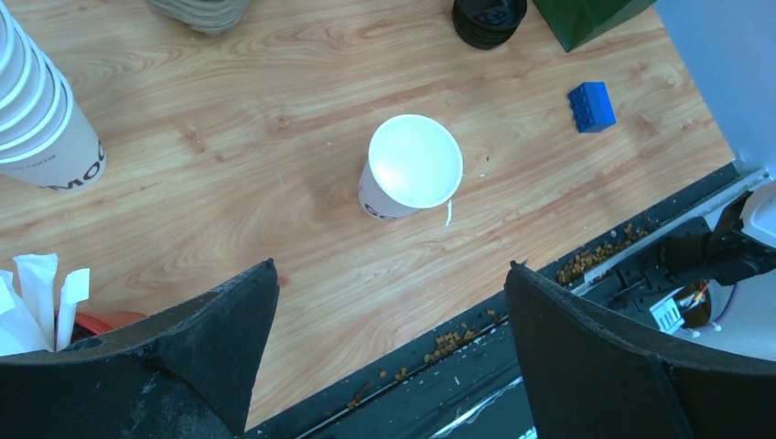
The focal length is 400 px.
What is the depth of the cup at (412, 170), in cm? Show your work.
Actual span ≈ 8.6 cm
Opposite edges: (367, 158), (459, 183)
Span in the image = √((459 - 367)² + (183 - 158)²) = 95 px
Distance from the camera = focal length × actual span / span in the image = 400 × 8.6 / 95 = 36.2 cm
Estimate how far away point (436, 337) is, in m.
0.44
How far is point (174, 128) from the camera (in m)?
0.40
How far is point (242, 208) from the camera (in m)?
0.40
